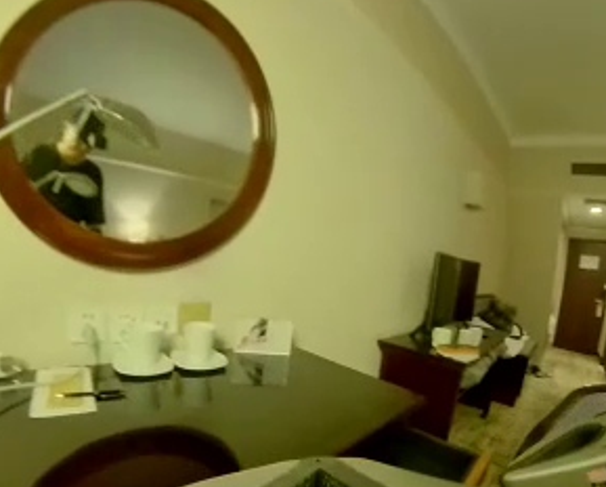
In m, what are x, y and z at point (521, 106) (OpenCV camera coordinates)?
(2.204, -1.493, 2.848)

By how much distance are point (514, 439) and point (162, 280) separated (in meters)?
2.39

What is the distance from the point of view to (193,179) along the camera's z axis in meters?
0.86

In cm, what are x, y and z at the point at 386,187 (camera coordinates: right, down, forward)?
(40.3, -27.6, 152.8)

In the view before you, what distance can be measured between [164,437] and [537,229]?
4114 mm

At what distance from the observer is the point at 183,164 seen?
842mm

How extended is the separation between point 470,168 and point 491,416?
1988 mm

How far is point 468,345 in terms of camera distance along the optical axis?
1351mm

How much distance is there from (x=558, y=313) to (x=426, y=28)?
15.406 feet

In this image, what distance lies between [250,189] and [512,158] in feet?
12.35

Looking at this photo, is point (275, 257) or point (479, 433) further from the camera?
point (479, 433)

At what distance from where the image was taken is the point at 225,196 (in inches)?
36.64

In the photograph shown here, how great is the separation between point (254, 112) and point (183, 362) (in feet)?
2.52

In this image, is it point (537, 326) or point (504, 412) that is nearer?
point (504, 412)

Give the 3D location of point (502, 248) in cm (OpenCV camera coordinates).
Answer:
(228.7, -0.2, 331.8)

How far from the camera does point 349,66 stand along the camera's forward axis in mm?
1310

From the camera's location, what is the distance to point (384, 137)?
1504mm

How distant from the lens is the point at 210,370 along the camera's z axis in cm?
74.2

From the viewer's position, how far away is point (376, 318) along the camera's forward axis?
1.50 metres

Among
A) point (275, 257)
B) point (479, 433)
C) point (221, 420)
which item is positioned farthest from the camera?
point (479, 433)

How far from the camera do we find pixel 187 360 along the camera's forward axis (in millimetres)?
750

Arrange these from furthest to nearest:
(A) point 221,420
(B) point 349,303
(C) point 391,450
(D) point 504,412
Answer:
1. (D) point 504,412
2. (B) point 349,303
3. (C) point 391,450
4. (A) point 221,420
